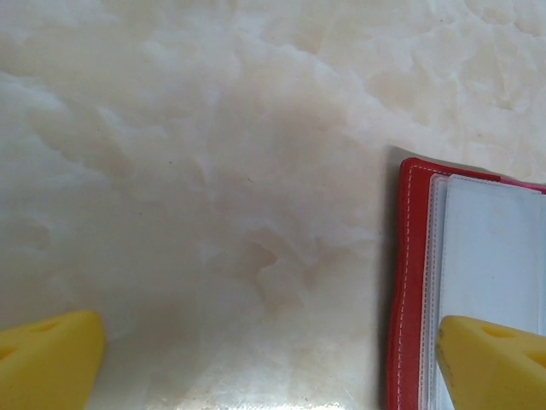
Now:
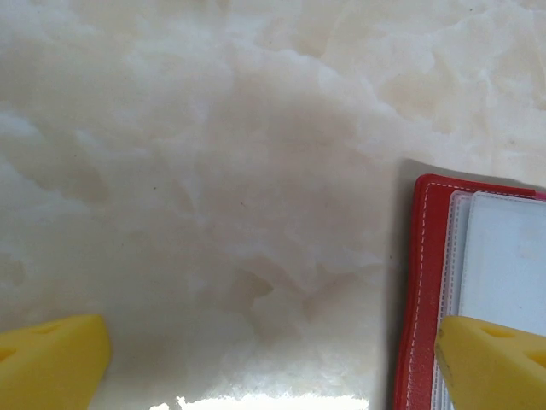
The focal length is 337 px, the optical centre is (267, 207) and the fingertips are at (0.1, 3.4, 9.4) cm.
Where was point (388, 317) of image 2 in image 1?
[379, 288]
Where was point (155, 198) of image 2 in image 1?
[171, 172]
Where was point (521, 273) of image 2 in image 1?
[492, 248]
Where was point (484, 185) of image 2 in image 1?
[458, 170]
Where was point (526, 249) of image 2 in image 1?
[496, 227]
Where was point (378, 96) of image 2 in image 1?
[366, 90]
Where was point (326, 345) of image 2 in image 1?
[325, 315]
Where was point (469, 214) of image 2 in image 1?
[447, 195]
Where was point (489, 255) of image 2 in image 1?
[464, 232]
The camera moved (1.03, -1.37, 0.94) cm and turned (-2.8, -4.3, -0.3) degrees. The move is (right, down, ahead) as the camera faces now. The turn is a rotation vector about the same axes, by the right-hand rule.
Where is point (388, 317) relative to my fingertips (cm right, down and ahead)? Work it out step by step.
Match in image 1: (379, 288)
Lens distortion: small
Corrected for the turn = (379, 288) rotated by (2.8, 4.3, 0.3) degrees = (406, 273)
Shift in y = 273 - 317 = -44 px
Pixels from centre = 273 - 207 = 66 px
Depth = (focal length · move down - pixels from centre · move ahead) / shift = (337 · (-1.37) - 66 · 0.94) / (-44) = (-461.69 - 62.04) / (-44) = -523.73 / (-44) = 11.9 cm
Right of the camera = (x - centre x) · depth / focal length = (388 - 267) · 11.9 / 337 = 4.3 cm
Down from the camera = (y - centre y) · depth / focal length = (317 - 207) · 11.9 / 337 = 3.9 cm
From the fingertips = (right, down, depth) - fingertips = (4.3, 3.9, 11.9) - (0.1, 3.4, 9.4) = (4.2, 0.5, 2.5) cm
Between the fingers? no
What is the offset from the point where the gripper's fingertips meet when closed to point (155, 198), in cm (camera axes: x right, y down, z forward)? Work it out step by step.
Match in image 1: (171, 172)
Lens distortion: small
Corrected for the turn = (171, 172) rotated by (2.8, 4.3, 0.3) degrees = (198, 156)
Shift in x = 198 - 155 = 43 px
Pixels from centre = 198 - 267 = -69 px
Depth = (focal length · move right - pixels from centre · move ahead) / shift = (337 · 1.03 - (-69) · 0.94) / 43 = (347.11 - (-64.86)) / 43 = 411.97 / 43 = 9.6 cm
Right of the camera = (x - centre x) · depth / focal length = (155 - 267) · 9.6 / 337 = -3.2 cm
Down from the camera = (y - centre y) · depth / focal length = (198 - 207) · 9.6 / 337 = -0.3 cm
From the fingertips = (right, down, depth) - fingertips = (-3.2, -0.3, 9.6) - (0.1, 3.4, 9.4) = (-3.3, -3.7, 0.2) cm
Between the fingers? no
